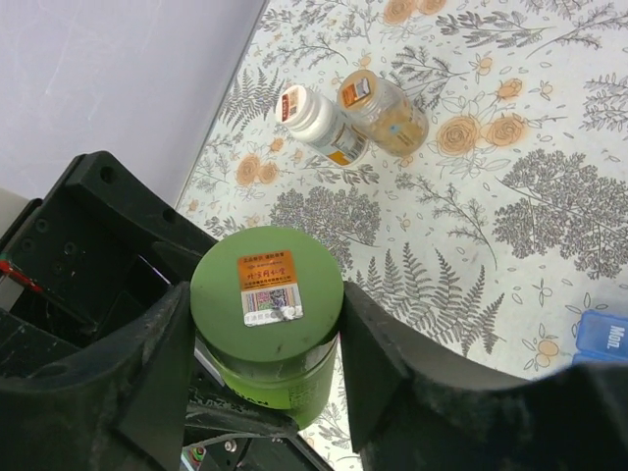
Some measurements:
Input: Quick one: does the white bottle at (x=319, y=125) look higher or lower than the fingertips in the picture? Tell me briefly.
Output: In the picture, the white bottle at (x=319, y=125) appears higher than the fingertips.
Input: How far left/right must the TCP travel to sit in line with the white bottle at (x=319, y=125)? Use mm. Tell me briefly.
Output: Just about 47 mm right.
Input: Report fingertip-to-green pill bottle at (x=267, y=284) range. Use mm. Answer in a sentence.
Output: The fingertips are 15 mm from the green pill bottle at (x=267, y=284).
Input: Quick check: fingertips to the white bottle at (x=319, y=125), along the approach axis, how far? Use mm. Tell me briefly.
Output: 261 mm in the pointing direction.
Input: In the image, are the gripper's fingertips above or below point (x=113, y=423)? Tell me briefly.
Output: The gripper's fingertips appear above point (x=113, y=423) in the image.
